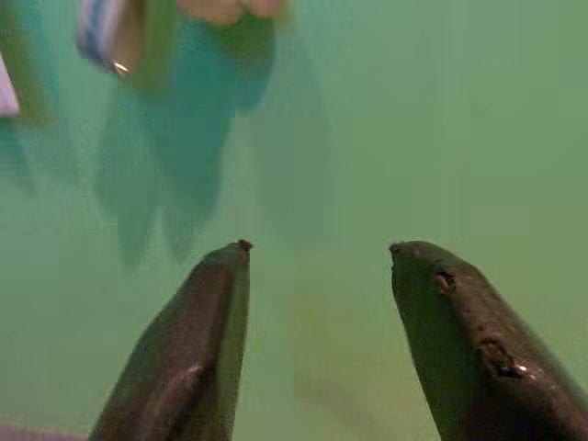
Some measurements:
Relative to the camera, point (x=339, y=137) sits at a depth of 15.0 centimeters.
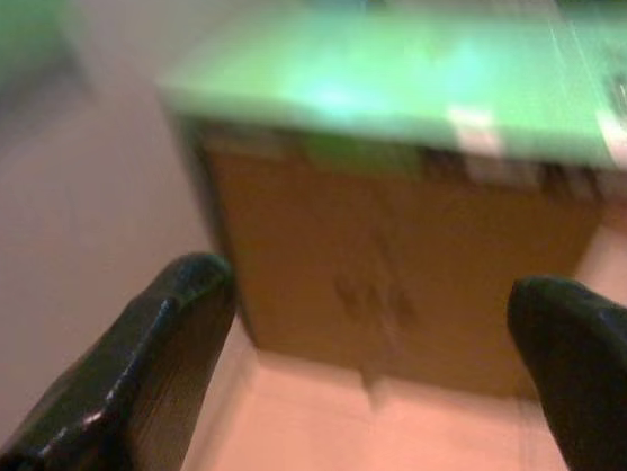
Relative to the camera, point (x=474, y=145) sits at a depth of 46.4 centimeters.
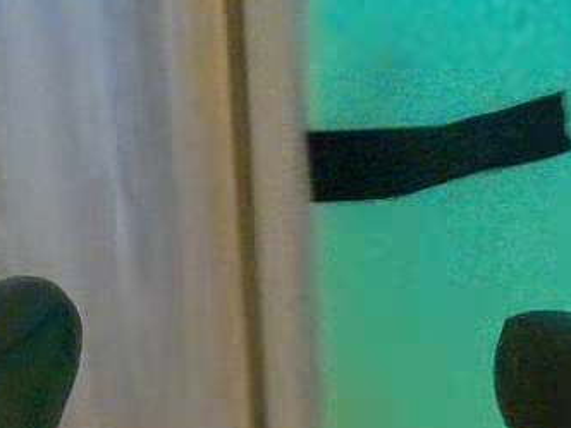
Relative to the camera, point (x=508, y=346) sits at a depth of 10.2 centimeters.
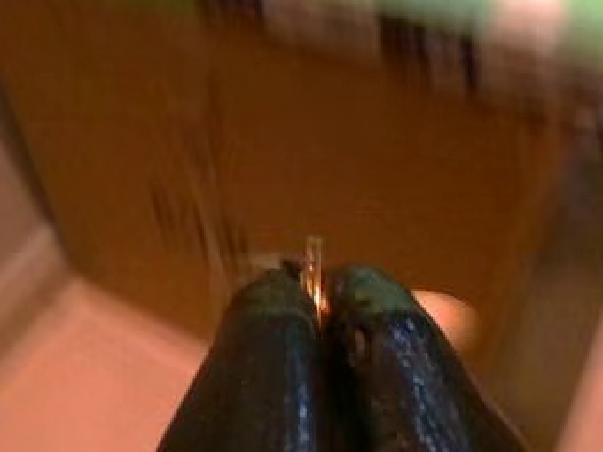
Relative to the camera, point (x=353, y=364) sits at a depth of 7.1 centimeters.
